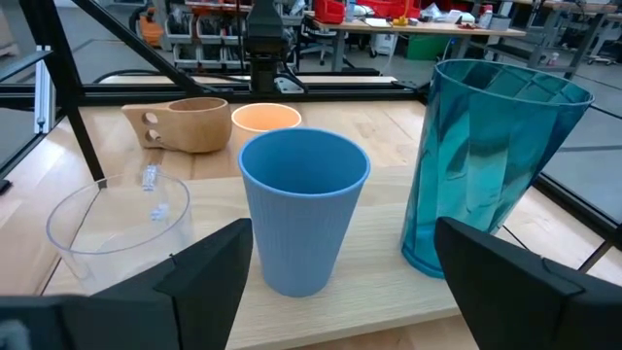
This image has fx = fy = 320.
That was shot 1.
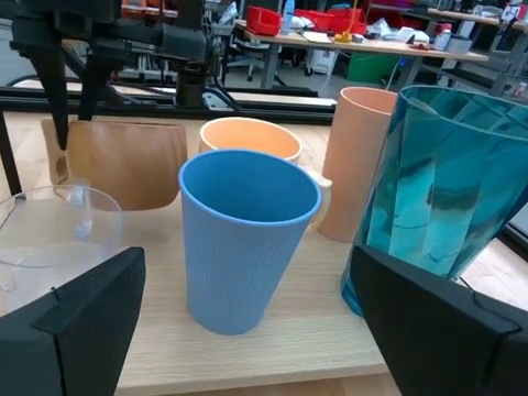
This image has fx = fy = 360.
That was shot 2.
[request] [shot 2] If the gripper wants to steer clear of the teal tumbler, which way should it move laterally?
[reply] Left
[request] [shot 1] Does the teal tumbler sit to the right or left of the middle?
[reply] Right
